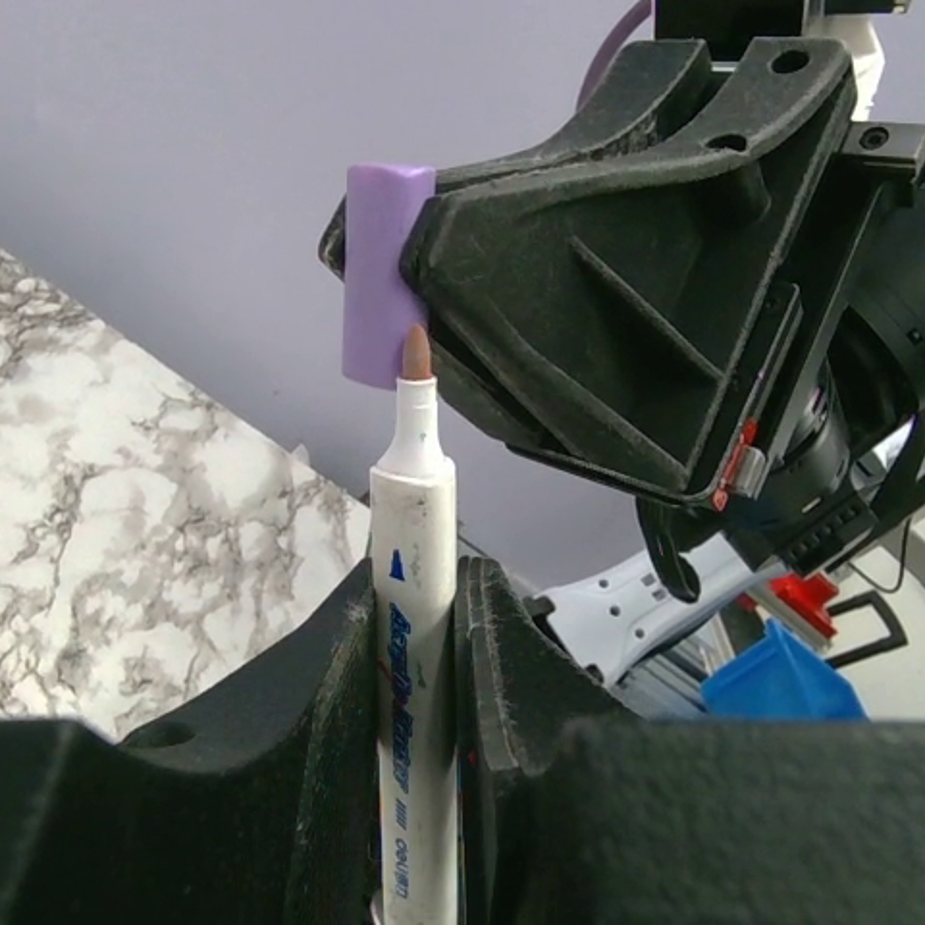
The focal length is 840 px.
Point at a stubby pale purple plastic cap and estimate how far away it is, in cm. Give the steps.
Location: (390, 187)
Edges: (379, 388), (392, 167)
Apparent size = √((392 − 379)² + (388 − 167)²) = 221 px
Actual size ≈ 3.0 cm
Depth = focal length × actual size / apparent size = 840 × 3.0 / 221 = 11.4 cm
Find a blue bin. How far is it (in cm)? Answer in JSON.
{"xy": [775, 683], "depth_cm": 83.3}
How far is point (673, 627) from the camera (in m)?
0.46
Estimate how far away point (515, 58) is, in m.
0.58
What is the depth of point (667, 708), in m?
0.85
